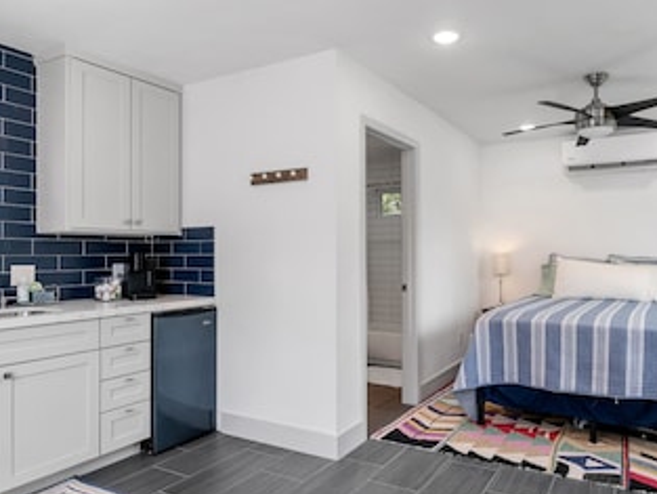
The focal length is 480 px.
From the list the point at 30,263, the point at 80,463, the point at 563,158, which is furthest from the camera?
the point at 563,158

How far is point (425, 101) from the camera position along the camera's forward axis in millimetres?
3984

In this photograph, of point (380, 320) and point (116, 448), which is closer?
point (116, 448)

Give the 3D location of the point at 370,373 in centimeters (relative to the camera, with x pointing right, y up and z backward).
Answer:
(49, -133, -498)

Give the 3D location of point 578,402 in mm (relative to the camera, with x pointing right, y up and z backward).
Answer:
(1685, -1045, -2967)

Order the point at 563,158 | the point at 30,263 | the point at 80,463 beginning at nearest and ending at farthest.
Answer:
the point at 80,463
the point at 30,263
the point at 563,158

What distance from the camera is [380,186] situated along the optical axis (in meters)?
5.87

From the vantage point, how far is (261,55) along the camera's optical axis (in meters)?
3.16

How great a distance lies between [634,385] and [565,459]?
61cm

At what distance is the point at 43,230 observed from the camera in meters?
3.36

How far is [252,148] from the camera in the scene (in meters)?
3.37

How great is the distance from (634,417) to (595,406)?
239 mm

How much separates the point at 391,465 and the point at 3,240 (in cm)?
267

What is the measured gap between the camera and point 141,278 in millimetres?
3537

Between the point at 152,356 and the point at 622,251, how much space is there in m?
4.47

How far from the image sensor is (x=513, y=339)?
3.10 m

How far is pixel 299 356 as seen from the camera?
3.07 metres

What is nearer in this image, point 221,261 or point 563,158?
point 221,261

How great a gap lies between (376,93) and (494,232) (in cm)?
271

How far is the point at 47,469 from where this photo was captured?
268 cm

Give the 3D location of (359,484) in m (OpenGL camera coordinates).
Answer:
(0.19, -1.28, -2.55)

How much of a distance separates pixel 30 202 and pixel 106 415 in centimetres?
142

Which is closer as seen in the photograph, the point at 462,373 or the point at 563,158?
the point at 462,373
